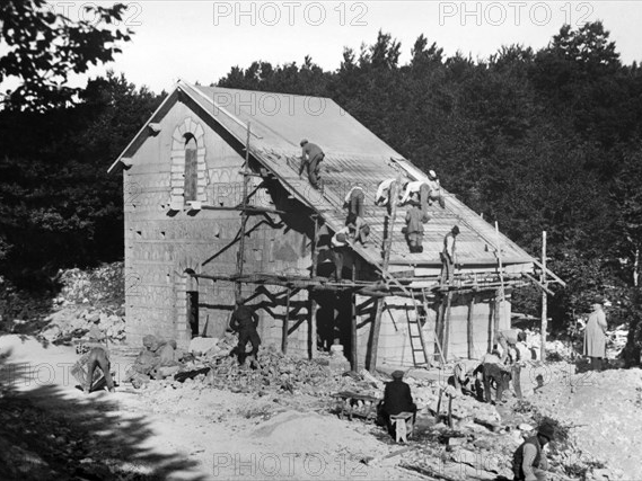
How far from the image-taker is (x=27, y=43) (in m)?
8.93

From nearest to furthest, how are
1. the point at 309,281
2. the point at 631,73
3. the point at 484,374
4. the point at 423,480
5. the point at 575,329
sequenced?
the point at 423,480
the point at 484,374
the point at 309,281
the point at 575,329
the point at 631,73

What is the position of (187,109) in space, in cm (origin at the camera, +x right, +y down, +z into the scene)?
(-457, -449, 2463)

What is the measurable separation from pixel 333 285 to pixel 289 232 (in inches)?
118

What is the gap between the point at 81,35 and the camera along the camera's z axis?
917cm

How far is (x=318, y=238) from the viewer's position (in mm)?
20375

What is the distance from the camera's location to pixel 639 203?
28996 millimetres

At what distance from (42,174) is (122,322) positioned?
8.47m

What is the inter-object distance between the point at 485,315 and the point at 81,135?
22260 millimetres

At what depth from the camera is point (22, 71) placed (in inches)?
360

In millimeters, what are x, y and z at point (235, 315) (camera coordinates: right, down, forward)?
(-2287, 2016, 19134)

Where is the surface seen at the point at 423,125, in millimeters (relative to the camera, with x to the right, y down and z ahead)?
(7700, -8631, 53751)

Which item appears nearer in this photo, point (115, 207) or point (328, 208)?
point (328, 208)

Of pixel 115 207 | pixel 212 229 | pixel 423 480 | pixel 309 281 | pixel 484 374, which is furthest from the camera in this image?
pixel 115 207

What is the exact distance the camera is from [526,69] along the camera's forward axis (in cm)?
6143

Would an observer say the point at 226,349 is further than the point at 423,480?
Yes

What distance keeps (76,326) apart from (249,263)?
11.3 m

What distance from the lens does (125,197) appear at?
27.2 metres

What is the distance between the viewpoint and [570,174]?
37074 millimetres

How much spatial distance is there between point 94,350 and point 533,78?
2000 inches

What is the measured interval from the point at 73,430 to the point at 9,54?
8.15 m

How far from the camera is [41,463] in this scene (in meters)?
10.6
